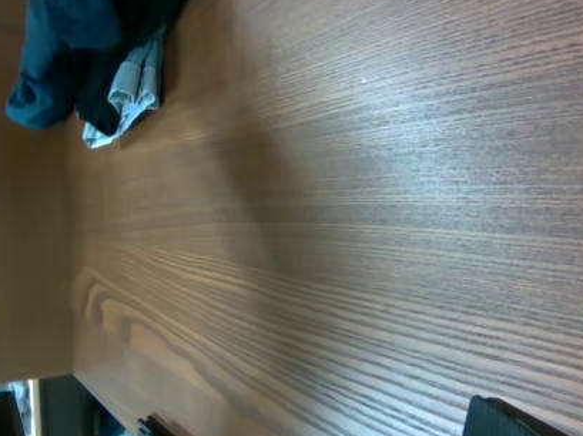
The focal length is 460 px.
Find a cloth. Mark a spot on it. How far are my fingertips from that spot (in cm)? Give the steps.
Where the fingertips would meet: at (252, 417), depth ≈ 9.5 cm
Cloth: at (133, 99), depth ≈ 51.3 cm
Ahead = object depth - fingertip depth = 51.3 - 9.5 = 41.8 cm
Right of the fingertips ≈ -13.4 cm
Down from the fingertips ≈ -20.1 cm
Straight-line distance = √(ahead² + right² + down²) = √(41.8² + (-13.4)² + (-20.1)²) = 48.3 cm
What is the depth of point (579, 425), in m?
0.215
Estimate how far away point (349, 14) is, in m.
0.313
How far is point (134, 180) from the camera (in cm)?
62.7
